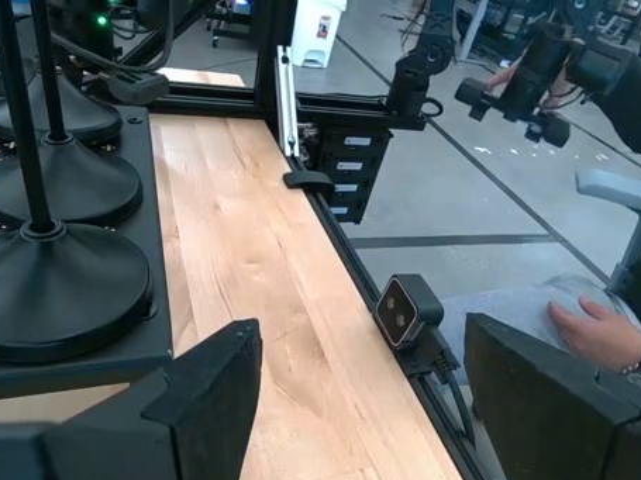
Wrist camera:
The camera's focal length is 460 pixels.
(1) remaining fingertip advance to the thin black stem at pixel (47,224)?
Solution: 2.1 in
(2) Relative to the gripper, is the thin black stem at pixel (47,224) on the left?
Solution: yes
